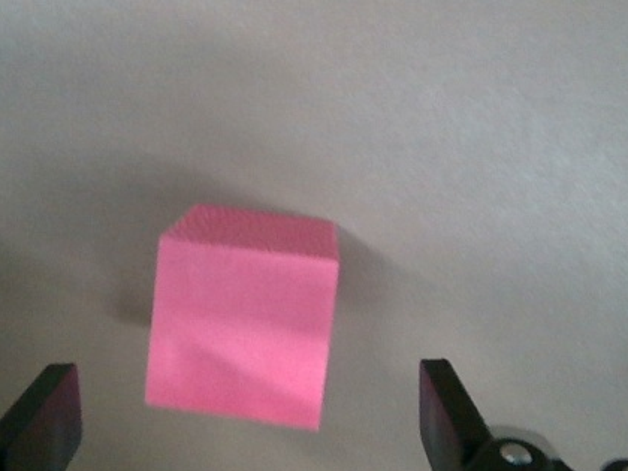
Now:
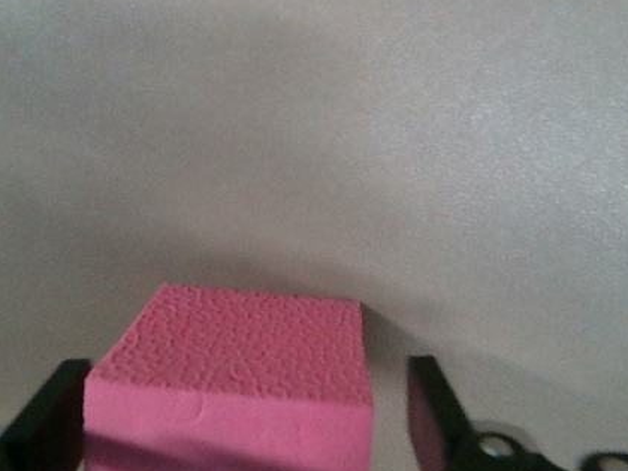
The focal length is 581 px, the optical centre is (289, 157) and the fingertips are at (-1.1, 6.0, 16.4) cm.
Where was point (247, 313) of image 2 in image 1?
[257, 221]
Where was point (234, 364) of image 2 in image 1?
[252, 240]
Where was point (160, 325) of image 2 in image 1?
[200, 221]
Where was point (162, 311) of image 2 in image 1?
[200, 215]
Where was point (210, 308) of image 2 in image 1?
[231, 217]
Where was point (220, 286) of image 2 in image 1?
[236, 206]
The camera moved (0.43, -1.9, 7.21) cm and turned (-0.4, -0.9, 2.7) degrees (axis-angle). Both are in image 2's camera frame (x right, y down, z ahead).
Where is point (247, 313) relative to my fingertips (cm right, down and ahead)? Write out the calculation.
Same point in image 1: (257, 221)
Lens distortion: small
With the camera's turn undone = (257, 221) rotated by (0.4, 0.9, -2.7) degrees = (269, 218)
Parallax in y = 218 - 313 = -95 px
Pixels from centre = 218 - 157 = 61 px
Depth = (focal length · move down - pixels from centre · move ahead) / parallax = (581 · (-1.9) - 61 · 7.21) / (-95) = (-1103.9 - 439.81) / (-95) = -1543.71 / (-95) = 16.2 cm
Right of the camera = (x - centre x) · depth / focal length = (247 - 289) · 16.2 / 581 = -1.2 cm
Down from the camera = (y - centre y) · depth / focal length = (313 - 157) · 16.2 / 581 = 4.3 cm
Offset = (right, down, depth) - fingertips = (-1.2, 4.3, 16.2) - (-1.1, 6.0, 16.4) = (-0.1, -1.7, -0.2) cm
Between the fingers? maybe
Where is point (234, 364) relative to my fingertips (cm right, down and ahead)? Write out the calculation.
Same point in image 1: (252, 240)
Lens distortion: small
With the camera's turn undone = (252, 240) rotated by (0.4, 0.9, -2.7) degrees = (265, 237)
Parallax in y = 237 - 364 = -127 px
Pixels from centre = 237 - 157 = 80 px
Depth = (focal length · move down - pixels from centre · move ahead) / parallax = (581 · (-1.9) - 80 · 7.21) / (-127) = (-1103.9 - 576.8) / (-127) = -1680.7 / (-127) = 13.2 cm
Right of the camera = (x - centre x) · depth / focal length = (234 - 289) · 13.2 / 581 = -1.2 cm
Down from the camera = (y - centre y) · depth / focal length = (364 - 157) · 13.2 / 581 = 4.7 cm
Offset = (right, down, depth) - fingertips = (-1.2, 4.7, 13.2) - (-1.1, 6.0, 16.4) = (-0.1, -1.3, -3.2) cm
Between the fingers? maybe
